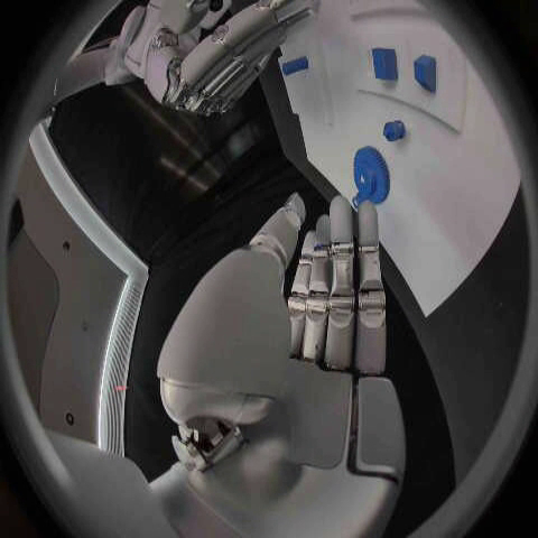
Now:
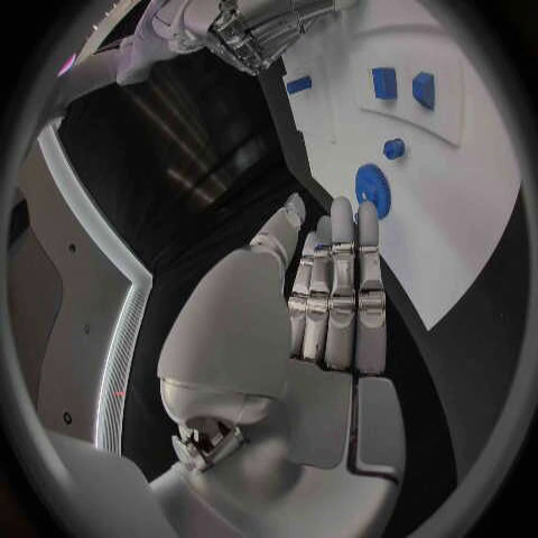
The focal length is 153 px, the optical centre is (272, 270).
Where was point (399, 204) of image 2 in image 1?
[399, 188]
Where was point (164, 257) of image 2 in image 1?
[159, 247]
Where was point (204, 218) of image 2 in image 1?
[199, 206]
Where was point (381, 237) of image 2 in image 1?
[380, 225]
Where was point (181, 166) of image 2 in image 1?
[173, 155]
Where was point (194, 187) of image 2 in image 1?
[188, 175]
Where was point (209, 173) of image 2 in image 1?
[202, 160]
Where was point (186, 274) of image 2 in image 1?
[182, 263]
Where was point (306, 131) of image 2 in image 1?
[302, 114]
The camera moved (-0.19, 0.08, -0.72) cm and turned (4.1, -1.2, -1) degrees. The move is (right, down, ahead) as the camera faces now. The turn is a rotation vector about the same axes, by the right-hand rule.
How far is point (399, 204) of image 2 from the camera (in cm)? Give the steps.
Match in image 1: (399, 188)
Lens distortion: too large to triangulate
Depth by eye ≈ 12.9 cm
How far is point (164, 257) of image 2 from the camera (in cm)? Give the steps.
Match in image 1: (159, 247)
Lens distortion: too large to triangulate
Depth by eye ≈ 139.0 cm
